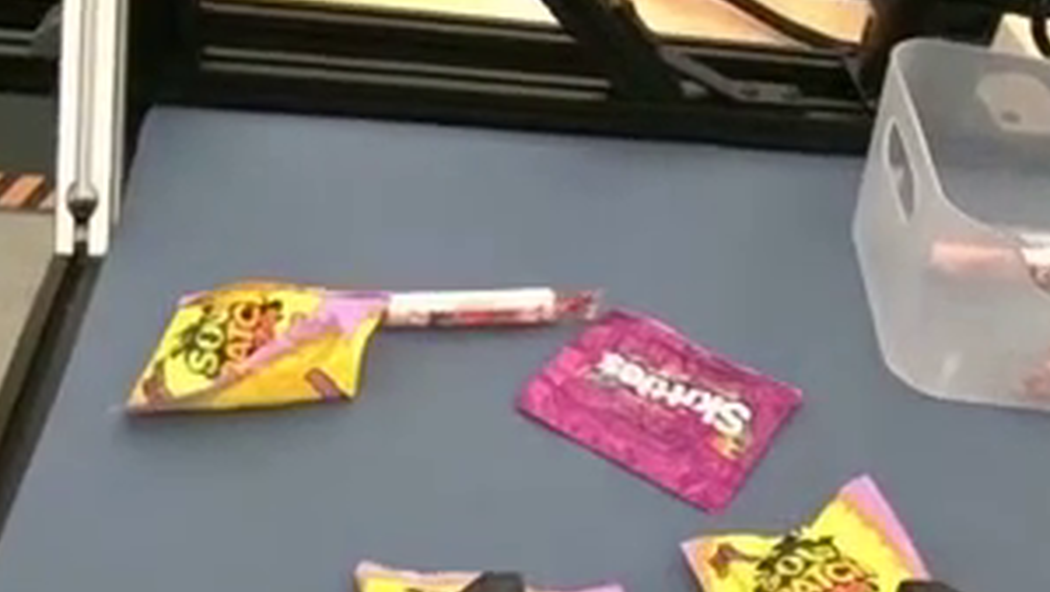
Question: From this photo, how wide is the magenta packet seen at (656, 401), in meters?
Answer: about 0.080 m

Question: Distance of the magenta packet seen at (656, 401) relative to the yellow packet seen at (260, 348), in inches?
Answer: about 5.4 in

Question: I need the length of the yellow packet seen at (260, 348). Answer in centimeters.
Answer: about 6.9 cm

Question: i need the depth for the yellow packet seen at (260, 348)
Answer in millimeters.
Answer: about 378 mm

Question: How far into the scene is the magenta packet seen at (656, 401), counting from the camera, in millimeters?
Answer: about 402 mm

